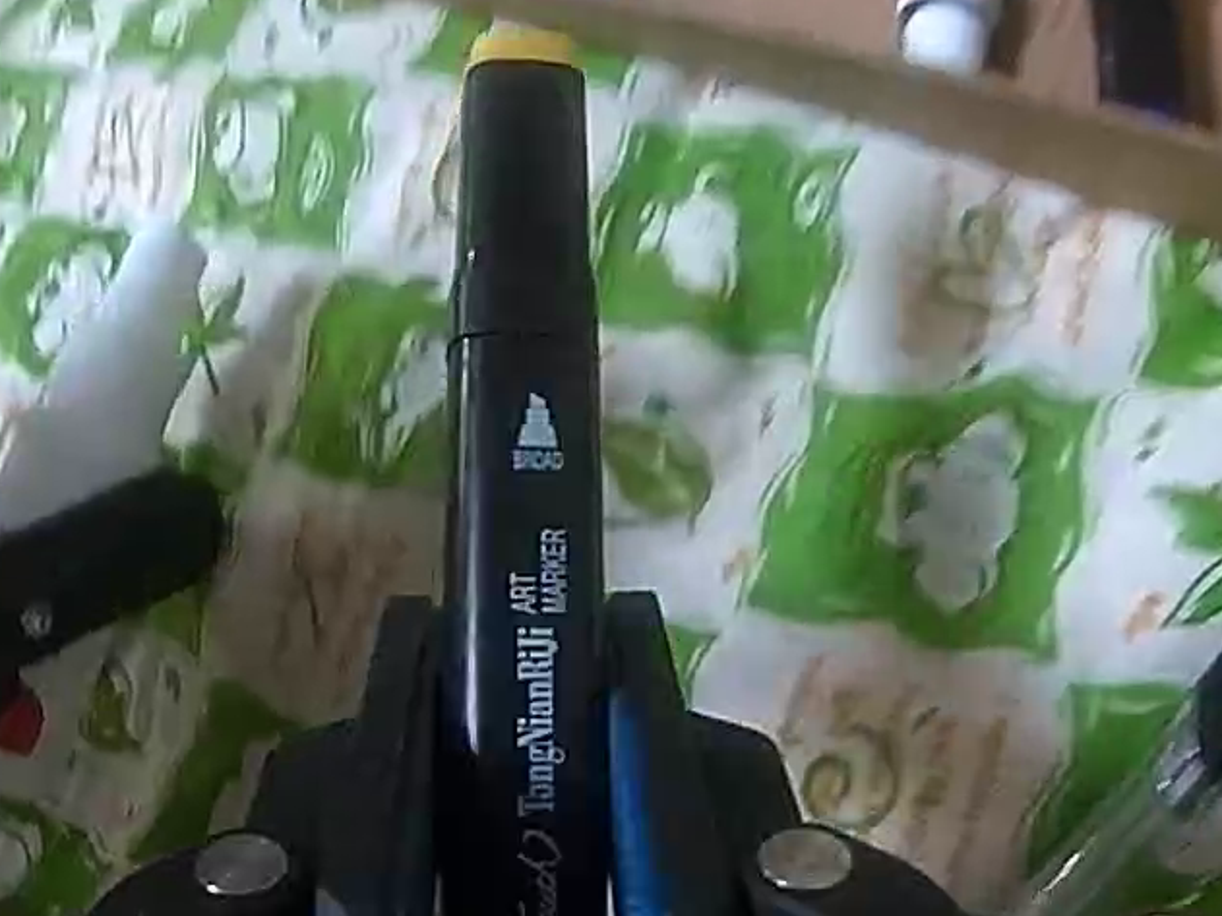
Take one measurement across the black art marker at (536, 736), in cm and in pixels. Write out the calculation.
Actual size ≈ 1.4 cm
Endpoints: (446, 736), (605, 736)
Apparent size = 605 - 446 = 159 px
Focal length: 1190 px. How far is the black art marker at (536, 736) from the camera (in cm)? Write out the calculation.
Depth = focal length × actual size / apparent size = 1190 × 1.4 / 159 = 10.5 cm
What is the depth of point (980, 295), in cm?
16.5
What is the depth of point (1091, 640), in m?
0.139
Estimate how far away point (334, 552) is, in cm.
19.6
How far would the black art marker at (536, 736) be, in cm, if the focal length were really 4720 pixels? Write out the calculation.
Depth = focal length × actual size / apparent size = 4720 × 1.4 / 159 = 41.6 cm
